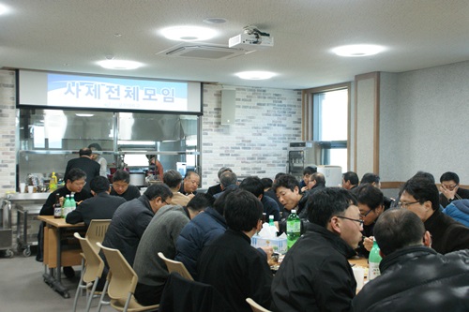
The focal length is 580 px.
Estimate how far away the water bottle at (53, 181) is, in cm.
875.0
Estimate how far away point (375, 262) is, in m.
2.91
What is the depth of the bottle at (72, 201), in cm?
625.0
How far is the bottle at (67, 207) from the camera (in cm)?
640.0
